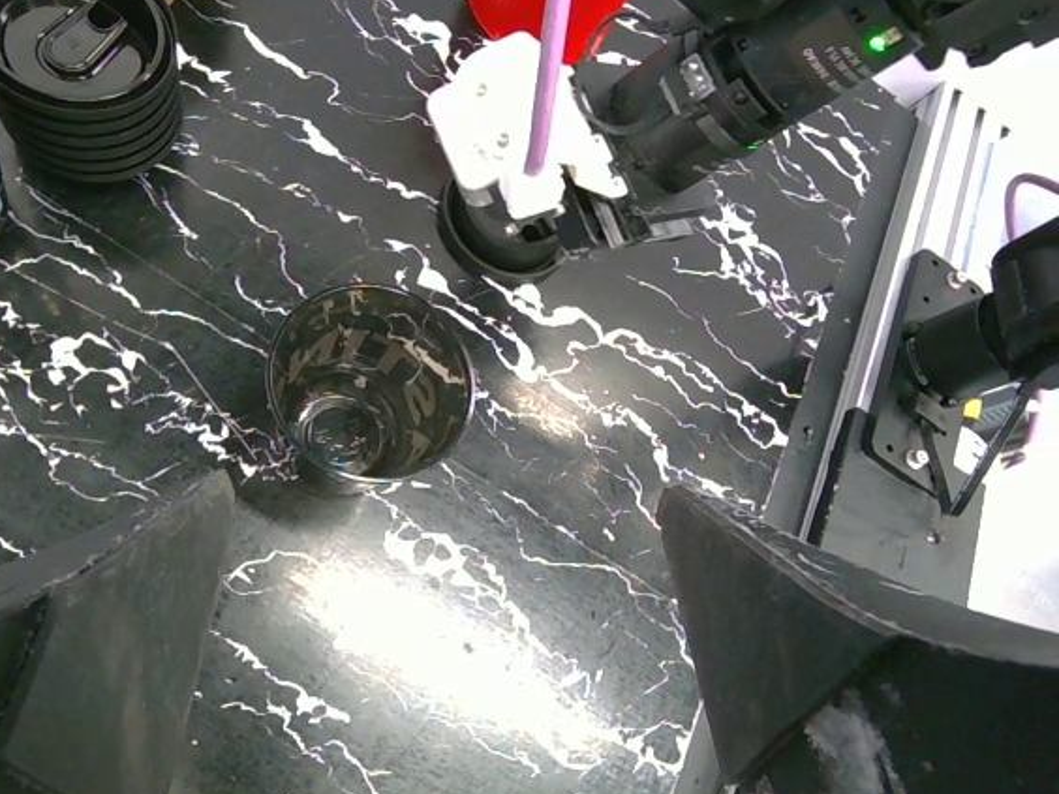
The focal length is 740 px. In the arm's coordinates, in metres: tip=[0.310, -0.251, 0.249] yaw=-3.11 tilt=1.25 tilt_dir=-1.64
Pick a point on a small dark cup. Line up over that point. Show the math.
Small dark cup: at (368, 370)
Spot straight below the gripper: (310, 609)
Error right in the picture ≈ 0.019 m
Error up in the picture ≈ 0.122 m
Picture right, in the arm's axes = (cos(yaw), sin(yaw)) = (cos(-3.11), sin(-3.11)) = (-1.000, -0.032)
Picture up, in the arm's axes = (-sin(yaw), cos(yaw)) = (0.032, -1.000)
Move = error right · picture right + error up · picture up = 0.019 · (-1.000, -0.032) + 0.122 · (0.032, -1.000) = (-0.015, -0.123) m
New position = tip + move = (0.310, -0.251) + (-0.015, -0.123) = (0.295, -0.374) m
Length of the move = √((-0.015)² + (-0.123)²) = 0.124 m
Lined up already (within 0.02 m)? 0.124 ≥ 0.02, so no
